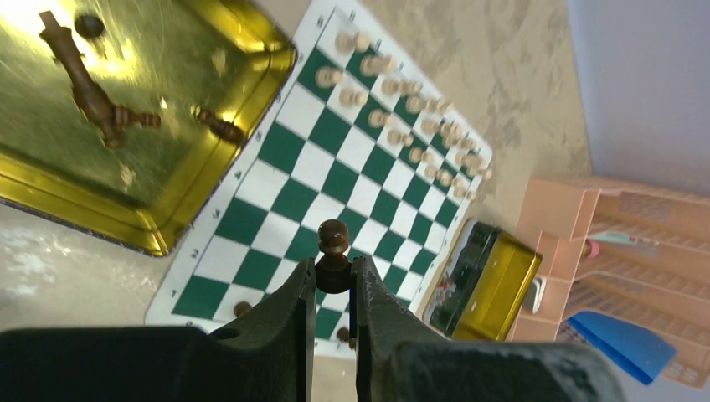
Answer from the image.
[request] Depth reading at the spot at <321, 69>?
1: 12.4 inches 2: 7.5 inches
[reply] 1
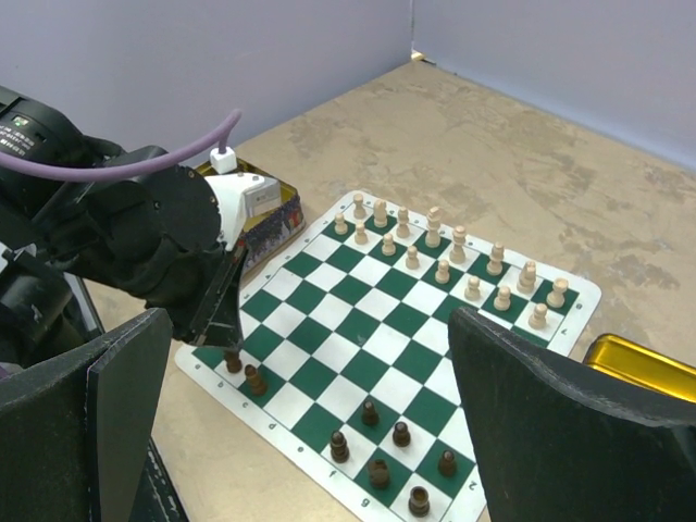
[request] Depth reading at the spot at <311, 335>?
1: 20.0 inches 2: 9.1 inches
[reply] 1
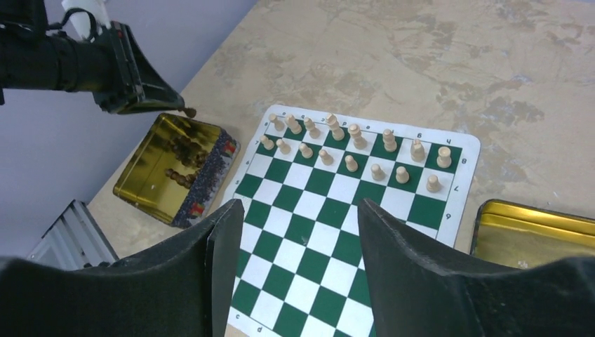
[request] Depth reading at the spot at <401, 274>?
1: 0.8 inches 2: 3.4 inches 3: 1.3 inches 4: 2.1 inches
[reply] 2
